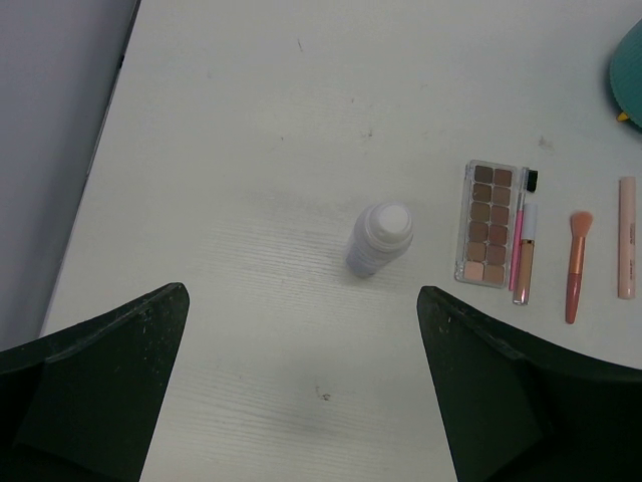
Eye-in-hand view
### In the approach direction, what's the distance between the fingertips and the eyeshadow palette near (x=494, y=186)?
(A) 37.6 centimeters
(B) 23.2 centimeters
B

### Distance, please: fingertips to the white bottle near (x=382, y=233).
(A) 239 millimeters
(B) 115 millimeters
B

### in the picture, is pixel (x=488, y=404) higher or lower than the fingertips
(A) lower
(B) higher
A

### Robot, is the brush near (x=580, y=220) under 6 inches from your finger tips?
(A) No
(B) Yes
A

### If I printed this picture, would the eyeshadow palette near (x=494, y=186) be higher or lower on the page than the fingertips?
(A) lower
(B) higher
B

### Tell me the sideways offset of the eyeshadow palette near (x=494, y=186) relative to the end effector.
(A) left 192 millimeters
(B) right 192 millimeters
B

